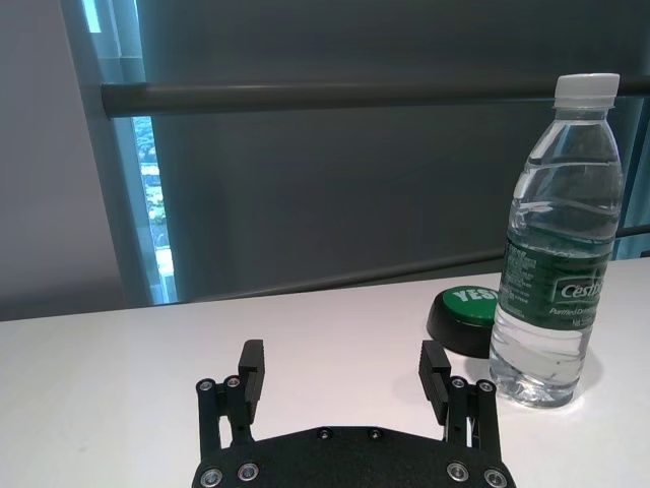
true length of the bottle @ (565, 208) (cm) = 22.2
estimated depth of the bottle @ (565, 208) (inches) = 9.5
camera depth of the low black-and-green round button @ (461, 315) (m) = 0.345
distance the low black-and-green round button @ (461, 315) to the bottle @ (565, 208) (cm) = 13.7
